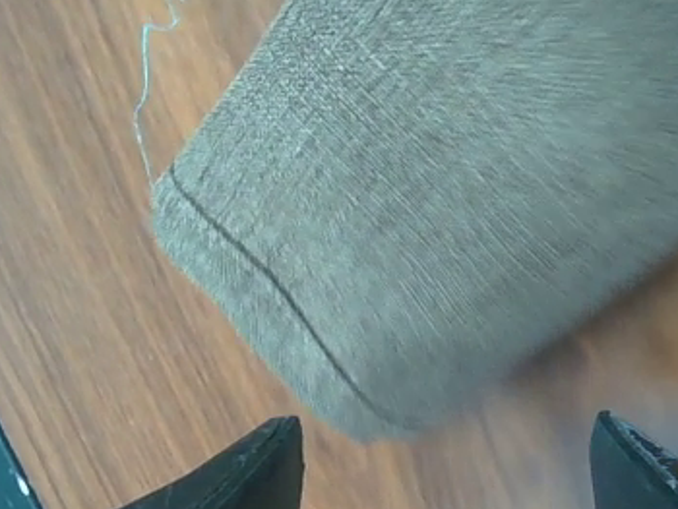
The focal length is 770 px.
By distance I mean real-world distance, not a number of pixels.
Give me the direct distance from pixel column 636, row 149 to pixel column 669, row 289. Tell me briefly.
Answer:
Best guess: 39 millimeters.
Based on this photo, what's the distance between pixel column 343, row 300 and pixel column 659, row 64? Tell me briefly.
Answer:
~79 millimeters
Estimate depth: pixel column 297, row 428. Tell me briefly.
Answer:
Roughly 141 millimeters from the viewpoint.
